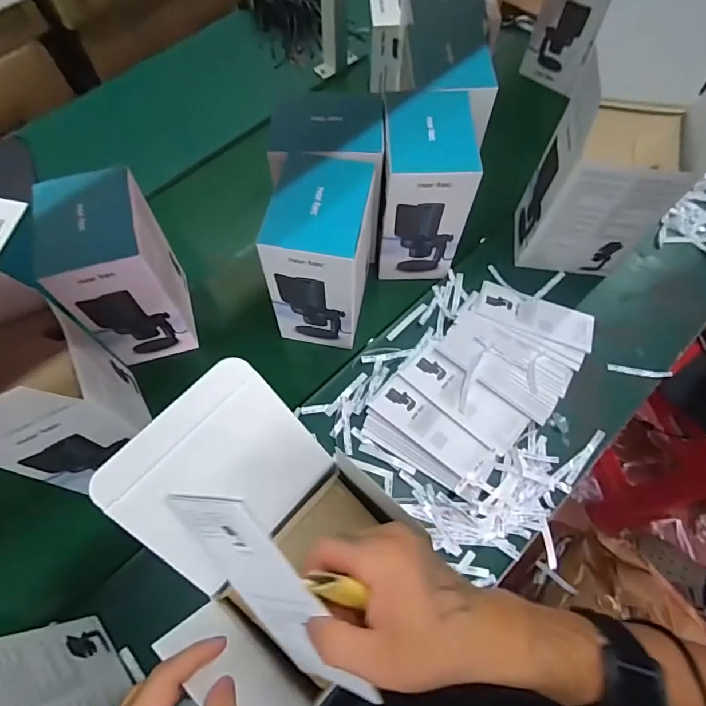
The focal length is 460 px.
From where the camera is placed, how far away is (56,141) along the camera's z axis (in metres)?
0.884

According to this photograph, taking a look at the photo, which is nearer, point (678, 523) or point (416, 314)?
point (416, 314)

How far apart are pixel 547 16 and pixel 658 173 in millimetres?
520

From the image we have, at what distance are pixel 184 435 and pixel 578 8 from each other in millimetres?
1004

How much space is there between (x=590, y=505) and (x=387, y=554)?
1.343 metres

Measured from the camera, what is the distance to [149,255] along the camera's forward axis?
555mm

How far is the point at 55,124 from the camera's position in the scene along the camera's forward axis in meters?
0.887

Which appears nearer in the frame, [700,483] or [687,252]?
[687,252]

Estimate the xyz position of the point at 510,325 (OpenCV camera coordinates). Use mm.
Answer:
(244, -42, 716)

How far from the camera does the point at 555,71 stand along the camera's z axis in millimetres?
946

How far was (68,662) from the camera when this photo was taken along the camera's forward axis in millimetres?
447

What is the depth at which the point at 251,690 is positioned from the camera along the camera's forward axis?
322 mm

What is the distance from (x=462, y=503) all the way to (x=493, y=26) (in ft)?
2.701

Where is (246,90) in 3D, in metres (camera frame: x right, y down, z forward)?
(-0.234, -0.575, 1.006)

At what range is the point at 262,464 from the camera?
0.372 m

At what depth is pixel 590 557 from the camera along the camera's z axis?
813 millimetres

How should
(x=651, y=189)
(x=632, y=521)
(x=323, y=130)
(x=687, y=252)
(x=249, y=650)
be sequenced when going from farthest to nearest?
1. (x=632, y=521)
2. (x=323, y=130)
3. (x=687, y=252)
4. (x=651, y=189)
5. (x=249, y=650)

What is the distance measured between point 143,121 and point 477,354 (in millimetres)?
837

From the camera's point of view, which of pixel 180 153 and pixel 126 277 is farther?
pixel 180 153

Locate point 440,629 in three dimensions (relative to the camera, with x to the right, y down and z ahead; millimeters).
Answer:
(48, 152, 249)

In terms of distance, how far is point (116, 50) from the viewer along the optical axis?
103.8cm

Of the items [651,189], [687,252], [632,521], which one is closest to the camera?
[651,189]

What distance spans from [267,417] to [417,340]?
39.7cm
